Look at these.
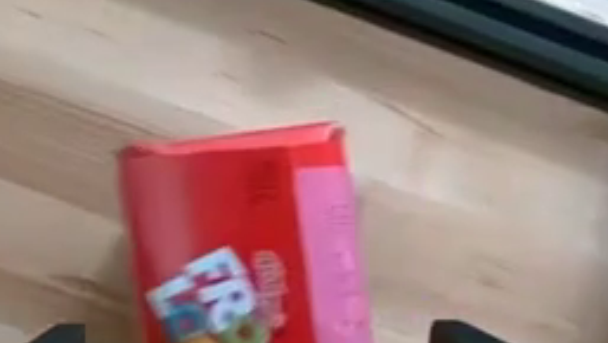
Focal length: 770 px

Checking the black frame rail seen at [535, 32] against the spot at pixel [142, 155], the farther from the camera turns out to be the black frame rail seen at [535, 32].
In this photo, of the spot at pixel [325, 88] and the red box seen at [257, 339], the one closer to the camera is the red box seen at [257, 339].
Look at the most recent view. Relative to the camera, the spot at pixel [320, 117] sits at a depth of 27.3 centimeters.
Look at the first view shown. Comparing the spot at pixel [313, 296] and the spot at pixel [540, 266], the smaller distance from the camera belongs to the spot at pixel [313, 296].
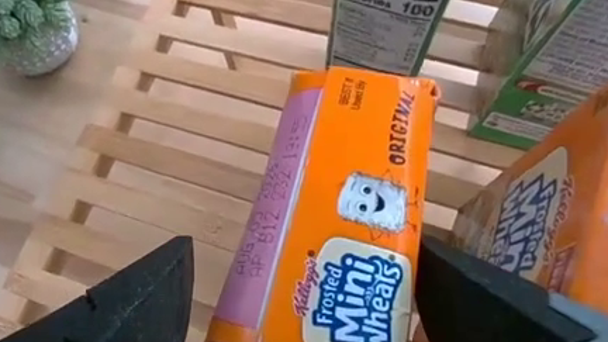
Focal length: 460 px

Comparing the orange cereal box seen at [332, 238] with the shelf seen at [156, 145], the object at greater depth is the shelf.
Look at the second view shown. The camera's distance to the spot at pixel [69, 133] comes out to 42.7 centimeters.
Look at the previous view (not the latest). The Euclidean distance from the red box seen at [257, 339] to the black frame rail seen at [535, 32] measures 19.8 centimeters.
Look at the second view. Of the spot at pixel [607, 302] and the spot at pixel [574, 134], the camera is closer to the spot at pixel [607, 302].
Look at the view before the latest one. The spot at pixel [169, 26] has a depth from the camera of 26.7 centimeters.
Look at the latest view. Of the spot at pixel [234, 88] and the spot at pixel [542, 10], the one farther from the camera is the spot at pixel [234, 88].
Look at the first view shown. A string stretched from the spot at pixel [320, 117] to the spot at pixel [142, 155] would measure 14.1 centimeters.
